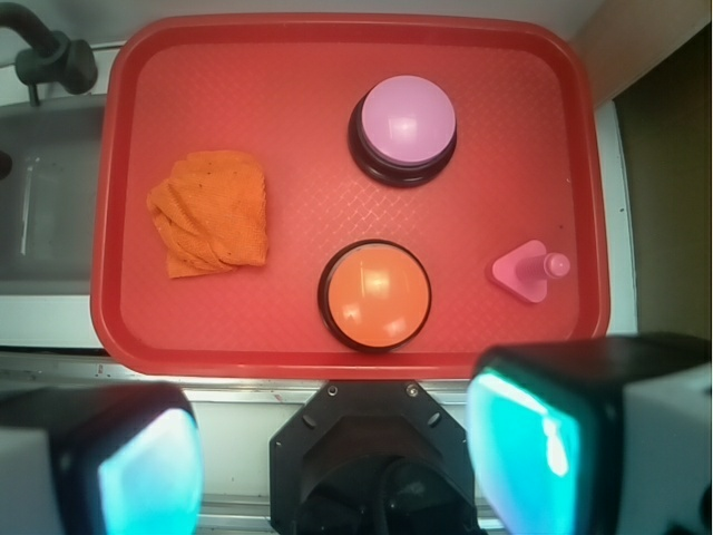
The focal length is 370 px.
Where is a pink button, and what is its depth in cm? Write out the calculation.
Location: (406, 124)
Edge pixels: (361, 120), (455, 120)
Apparent size = 455 − 361 = 94 px
True size ≈ 7.0 cm
Depth = focal length × true size ÷ apparent size = 370 × 7.0 ÷ 94 = 27.6 cm
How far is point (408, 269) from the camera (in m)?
0.256
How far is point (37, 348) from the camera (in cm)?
28.5
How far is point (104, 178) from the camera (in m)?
0.282
